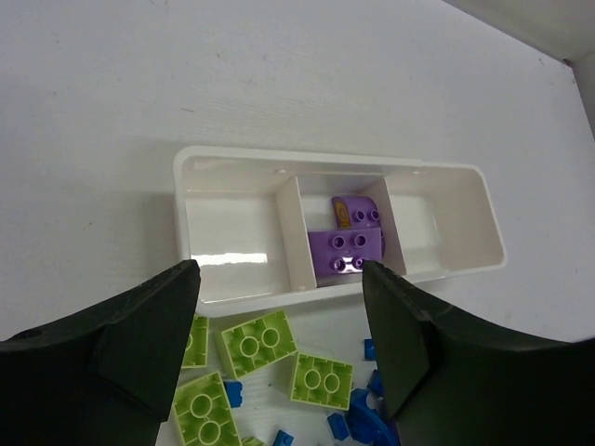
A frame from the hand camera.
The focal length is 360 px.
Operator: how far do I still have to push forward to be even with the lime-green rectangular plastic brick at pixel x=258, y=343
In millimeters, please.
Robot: About 12 millimeters.
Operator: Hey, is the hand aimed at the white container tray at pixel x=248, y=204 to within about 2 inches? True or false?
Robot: False
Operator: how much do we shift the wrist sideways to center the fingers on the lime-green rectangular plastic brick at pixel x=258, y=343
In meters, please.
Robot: 0.021 meters left.
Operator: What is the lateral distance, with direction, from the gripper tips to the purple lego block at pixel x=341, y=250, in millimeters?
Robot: Something like 36 millimeters right.
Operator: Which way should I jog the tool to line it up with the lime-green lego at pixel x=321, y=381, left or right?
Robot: Right.
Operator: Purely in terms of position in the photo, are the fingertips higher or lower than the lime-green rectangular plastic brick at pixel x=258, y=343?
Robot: In the photo, the fingertips appear higher than the lime-green rectangular plastic brick at pixel x=258, y=343.
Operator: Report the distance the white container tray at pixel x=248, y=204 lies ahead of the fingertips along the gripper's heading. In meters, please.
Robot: The white container tray at pixel x=248, y=204 is 0.112 meters ahead.
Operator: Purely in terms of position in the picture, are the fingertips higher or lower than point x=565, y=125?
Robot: The fingertips are lower in the picture.
